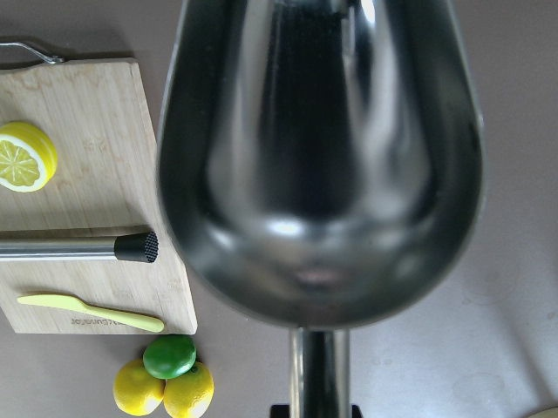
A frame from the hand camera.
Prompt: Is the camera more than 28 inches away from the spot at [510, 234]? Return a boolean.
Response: false

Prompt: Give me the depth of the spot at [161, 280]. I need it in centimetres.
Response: 45.5 centimetres

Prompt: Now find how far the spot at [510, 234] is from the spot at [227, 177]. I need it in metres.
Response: 0.381 metres

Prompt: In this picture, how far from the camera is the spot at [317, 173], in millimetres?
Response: 140 millimetres

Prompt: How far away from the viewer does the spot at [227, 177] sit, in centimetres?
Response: 14.3 centimetres

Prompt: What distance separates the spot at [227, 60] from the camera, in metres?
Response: 0.145 metres

